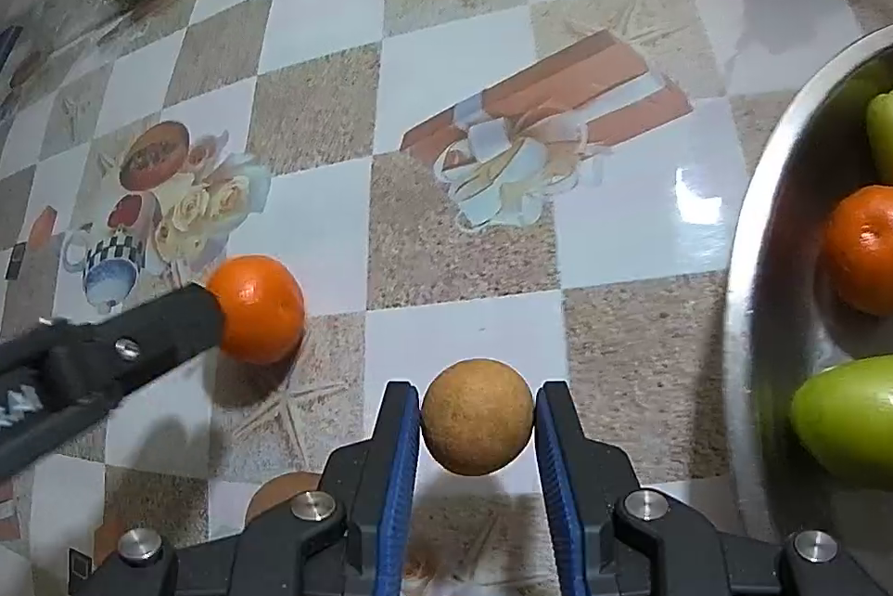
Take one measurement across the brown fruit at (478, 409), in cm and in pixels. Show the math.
True size ≈ 2.6 cm
Edge pixels: (478, 358), (478, 476)
Size in the image = 476 − 358 = 118 px
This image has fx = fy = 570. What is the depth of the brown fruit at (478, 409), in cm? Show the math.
Distance from the camera = focal length × true size ÷ size in the image = 570 × 2.6 ÷ 118 = 12.6 cm
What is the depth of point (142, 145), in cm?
26.8
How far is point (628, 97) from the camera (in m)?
0.192
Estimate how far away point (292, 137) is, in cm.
23.4
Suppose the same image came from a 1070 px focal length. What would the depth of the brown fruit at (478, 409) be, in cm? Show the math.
Distance from the camera = focal length × true size ÷ size in the image = 1070 × 2.6 ÷ 118 = 23.6 cm
